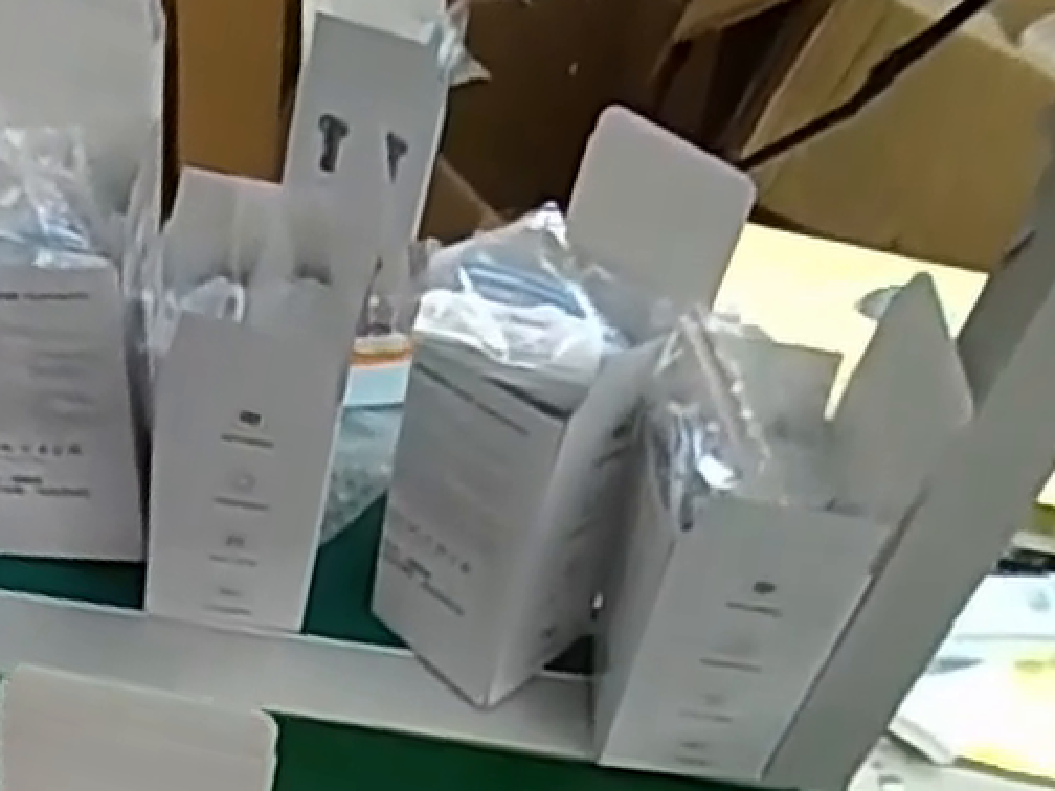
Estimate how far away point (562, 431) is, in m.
0.59
